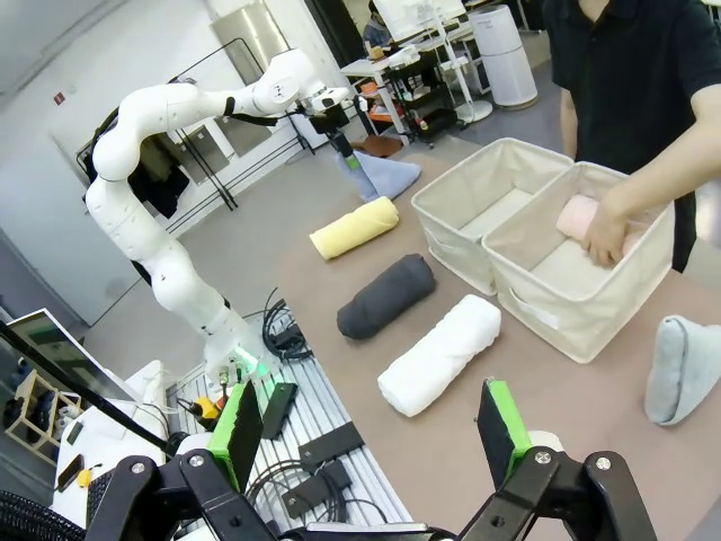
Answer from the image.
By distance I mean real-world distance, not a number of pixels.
As the crow flies, the spot at 555,388 to the spot at 651,165 is thirty-seven centimetres.
The range from the camera to the spot at 434,397 is sixty-one centimetres.
Measured in 3D, the distance from the spot at 652,274 to the spot at 193,316 is ninety-six centimetres.
Given the spot at 193,316 and the spot at 121,74, the farther one from the lens is the spot at 121,74.
Out of the spot at 555,388 and the spot at 212,364, the one further from the camera is the spot at 212,364.
The z-distance from the camera to the spot at 651,165 is forty-nine centimetres.
